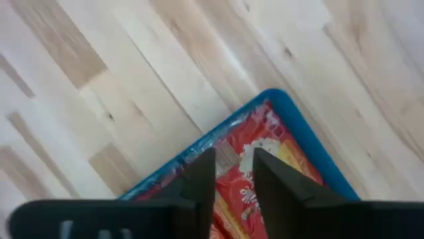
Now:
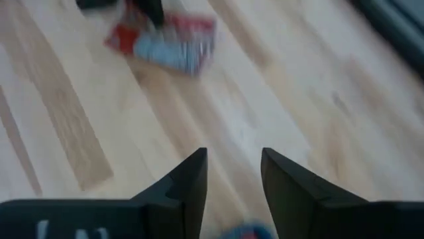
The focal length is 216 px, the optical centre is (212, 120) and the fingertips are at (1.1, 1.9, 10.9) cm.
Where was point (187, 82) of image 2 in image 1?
out of view
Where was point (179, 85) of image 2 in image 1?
out of view
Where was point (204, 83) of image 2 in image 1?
out of view
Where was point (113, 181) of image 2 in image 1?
[108, 74]
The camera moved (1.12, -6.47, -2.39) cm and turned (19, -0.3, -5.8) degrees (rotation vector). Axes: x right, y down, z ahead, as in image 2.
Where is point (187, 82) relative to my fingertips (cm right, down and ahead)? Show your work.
Same point in image 1: out of view, so can't triangulate
Depth: about 34.7 cm
Right of the camera = (x - centre x) * depth / focal length = (187 - 212) * 34.7 / 216 = -4.0 cm
Down from the camera = (y - centre y) * depth / focal length = (82 - 120) * 34.7 / 216 = -6.1 cm
From the fingertips = (right, down, depth) - fingertips = (-4.0, -6.1, 34.7) - (1.1, 1.9, 10.9) = (-5.1, -8.0, 23.8) cm
Would the fingertips close on that exact spot? no
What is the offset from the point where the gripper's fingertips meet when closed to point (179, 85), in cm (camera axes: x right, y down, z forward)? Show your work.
Same point in image 1: out of view, so can't triangulate
Depth: about 34.5 cm
Right of the camera = (x - centre x) * depth / focal length = (179 - 212) * 34.5 / 216 = -5.3 cm
Down from the camera = (y - centre y) * depth / focal length = (85 - 120) * 34.5 / 216 = -5.6 cm
From the fingertips = (right, down, depth) - fingertips = (-5.3, -5.6, 34.5) - (1.1, 1.9, 10.9) = (-6.4, -7.5, 23.6) cm
Would the fingertips close on that exact spot? no
